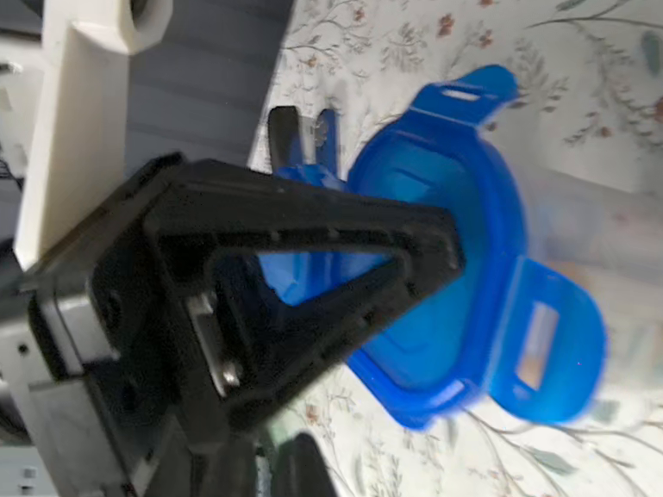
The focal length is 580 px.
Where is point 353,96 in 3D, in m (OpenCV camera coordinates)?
(0.017, -0.129, 0.510)

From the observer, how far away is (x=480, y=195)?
0.526ft

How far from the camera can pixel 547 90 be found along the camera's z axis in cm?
33.0

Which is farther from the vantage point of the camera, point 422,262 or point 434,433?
point 434,433

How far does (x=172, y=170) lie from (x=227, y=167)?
16 mm

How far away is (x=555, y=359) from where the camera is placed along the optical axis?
16.3 centimetres

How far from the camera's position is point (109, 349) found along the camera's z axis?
127 mm

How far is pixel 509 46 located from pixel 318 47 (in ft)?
0.879

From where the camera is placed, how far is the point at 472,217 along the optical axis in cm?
16.2

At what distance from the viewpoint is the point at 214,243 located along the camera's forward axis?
150 millimetres

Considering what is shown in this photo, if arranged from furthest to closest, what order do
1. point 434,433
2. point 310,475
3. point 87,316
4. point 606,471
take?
point 434,433 > point 606,471 > point 87,316 > point 310,475

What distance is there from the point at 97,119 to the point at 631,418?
0.839 feet

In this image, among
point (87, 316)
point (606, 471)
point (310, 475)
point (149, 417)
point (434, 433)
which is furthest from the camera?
point (434, 433)

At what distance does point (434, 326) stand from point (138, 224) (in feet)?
0.274

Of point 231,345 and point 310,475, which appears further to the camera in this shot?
point 231,345

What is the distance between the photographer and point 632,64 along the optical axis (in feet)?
0.944

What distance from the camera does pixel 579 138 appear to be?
0.311 metres

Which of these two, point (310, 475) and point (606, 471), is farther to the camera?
point (606, 471)

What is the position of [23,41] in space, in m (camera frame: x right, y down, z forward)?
(-0.075, -0.046, 0.128)

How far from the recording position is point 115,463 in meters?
0.135

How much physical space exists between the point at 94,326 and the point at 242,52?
632mm

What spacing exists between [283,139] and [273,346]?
353 mm

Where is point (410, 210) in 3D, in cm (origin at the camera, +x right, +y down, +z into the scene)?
(2.0, -1.0, 15.7)
